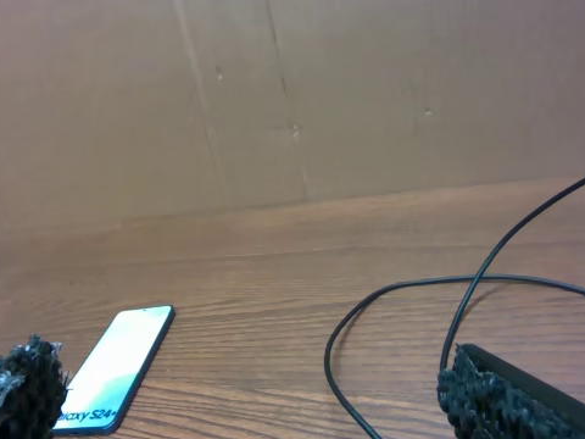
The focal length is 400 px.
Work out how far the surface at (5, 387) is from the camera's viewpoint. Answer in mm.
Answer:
68 mm
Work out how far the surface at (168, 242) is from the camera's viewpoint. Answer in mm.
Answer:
643 mm
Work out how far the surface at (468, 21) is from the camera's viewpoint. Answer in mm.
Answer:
506 mm
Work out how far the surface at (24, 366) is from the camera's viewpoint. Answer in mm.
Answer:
74 mm
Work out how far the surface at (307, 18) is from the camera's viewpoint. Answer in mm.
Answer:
547 mm
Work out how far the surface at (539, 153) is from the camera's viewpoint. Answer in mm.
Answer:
554 mm
